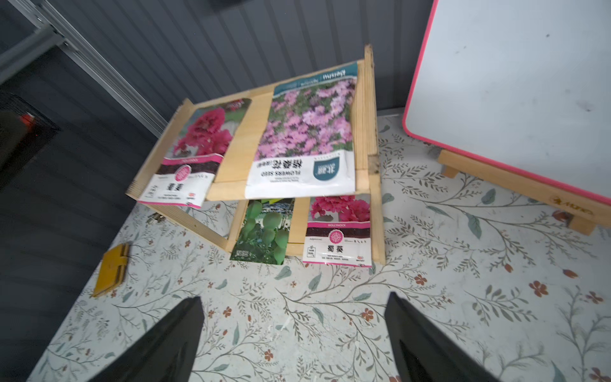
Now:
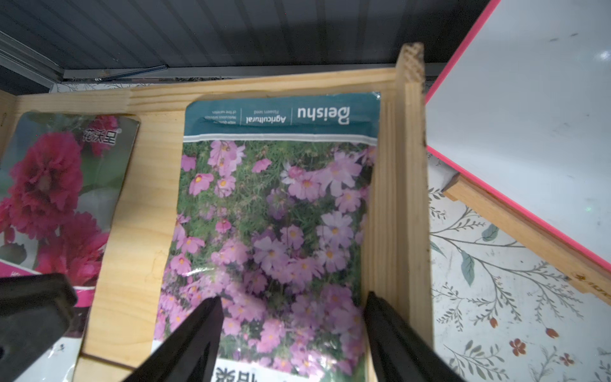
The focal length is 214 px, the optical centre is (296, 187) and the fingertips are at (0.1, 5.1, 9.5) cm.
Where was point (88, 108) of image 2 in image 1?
[228, 100]
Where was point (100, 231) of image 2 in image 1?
[230, 135]
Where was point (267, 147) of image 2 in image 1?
[309, 88]
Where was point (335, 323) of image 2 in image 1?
[338, 129]
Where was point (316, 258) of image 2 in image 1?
[330, 112]
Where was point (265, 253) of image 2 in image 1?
[308, 117]
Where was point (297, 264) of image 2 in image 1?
[322, 117]
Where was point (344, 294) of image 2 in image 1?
[342, 118]
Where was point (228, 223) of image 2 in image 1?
[291, 112]
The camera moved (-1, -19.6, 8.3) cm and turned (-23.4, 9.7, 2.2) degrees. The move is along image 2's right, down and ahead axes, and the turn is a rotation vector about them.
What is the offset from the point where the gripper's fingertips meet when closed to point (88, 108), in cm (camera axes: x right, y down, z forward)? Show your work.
Same point in image 1: (228, 100)
Lens distortion: small, but non-square pixels can throw off triangulation
Depth by eye: about 16.5 cm
Right of the camera: about -16.0 cm
Down from the camera: about -5.7 cm
Offset = (right, down, depth) - fingertips = (-16.0, -5.7, 16.5) - (0.1, 5.1, 9.5) = (-16.1, -10.8, 7.0) cm
Between the fingers? no
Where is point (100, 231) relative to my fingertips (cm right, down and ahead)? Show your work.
Same point in image 1: (230, 135)
Lens distortion: small
Corrected for the turn = (230, 135) rotated by (23.4, -9.7, -2.2) degrees = (162, 20)
Shift in y = 20 - 231 = -211 px
Pixels from centre = 20 - 187 = -167 px
Depth = (focal length * move down - pixels from centre * move ahead) / shift = (214 * (-19.6) - (-167) * 8.3) / (-211) = (-4194.4 - (-1386.1)) / (-211) = -2808.3 / (-211) = 13.3 cm
Right of the camera: about -12.1 cm
Down from the camera: about 2.6 cm
Offset = (right, down, depth) - fingertips = (-12.1, 2.6, 13.3) - (0.1, 5.1, 9.5) = (-12.2, -2.5, 3.8) cm
Between the fingers? no
